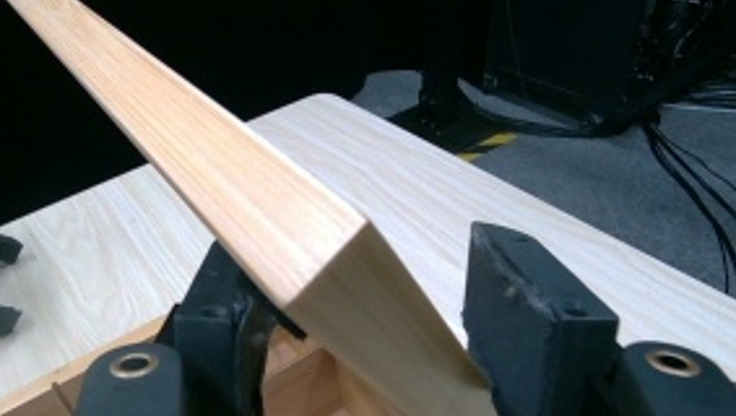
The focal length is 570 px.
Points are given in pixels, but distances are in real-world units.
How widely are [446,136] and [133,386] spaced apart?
67.54 inches

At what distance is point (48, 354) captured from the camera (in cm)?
40.6

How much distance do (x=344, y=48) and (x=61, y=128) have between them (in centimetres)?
78.6

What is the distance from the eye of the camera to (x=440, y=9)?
5.092 ft

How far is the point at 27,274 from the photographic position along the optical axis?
0.478 m

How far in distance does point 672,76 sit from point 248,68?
1.276 m

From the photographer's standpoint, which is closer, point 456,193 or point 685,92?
point 456,193

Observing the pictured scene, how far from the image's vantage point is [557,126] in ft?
5.761

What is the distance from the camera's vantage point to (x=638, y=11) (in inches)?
60.04

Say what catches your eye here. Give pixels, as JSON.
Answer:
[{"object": "lid", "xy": [201, 154]}]

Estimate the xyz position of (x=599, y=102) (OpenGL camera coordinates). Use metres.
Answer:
(0.667, 0.304, -1.711)

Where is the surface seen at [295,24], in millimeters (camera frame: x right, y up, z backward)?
(-180, 448, -1389)

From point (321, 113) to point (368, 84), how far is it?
136.6 cm

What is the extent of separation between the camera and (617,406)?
2.73 inches

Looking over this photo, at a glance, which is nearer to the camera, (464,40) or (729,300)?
(729,300)

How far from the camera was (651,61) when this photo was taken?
178.5 cm

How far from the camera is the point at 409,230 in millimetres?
498

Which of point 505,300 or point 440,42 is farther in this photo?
point 440,42
